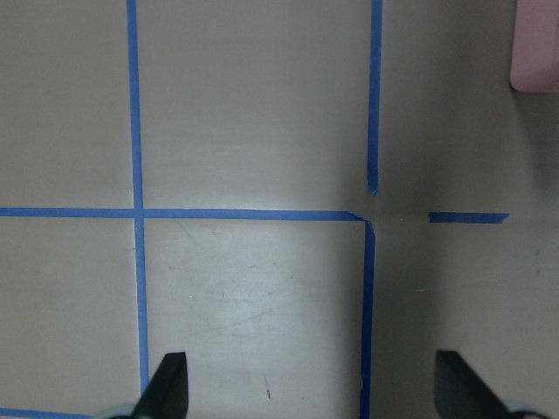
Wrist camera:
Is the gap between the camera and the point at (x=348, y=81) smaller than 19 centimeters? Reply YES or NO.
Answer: NO
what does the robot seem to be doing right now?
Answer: it seems to be hovering over a taped surface with nothing between its fingers.
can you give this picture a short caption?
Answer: gripper above a grey surface with a blue grid
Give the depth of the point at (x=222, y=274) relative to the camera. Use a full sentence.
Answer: Measured from the camera, the point at (x=222, y=274) is 42.3 centimeters away.
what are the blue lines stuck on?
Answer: a flat grey surface
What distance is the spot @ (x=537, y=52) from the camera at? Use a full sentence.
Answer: From the lens, the spot @ (x=537, y=52) is about 32.2 centimeters away.
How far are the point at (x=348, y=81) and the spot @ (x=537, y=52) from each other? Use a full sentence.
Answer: Measured in 3D, the distance from the point at (x=348, y=81) to the spot @ (x=537, y=52) is 15.6 centimeters.
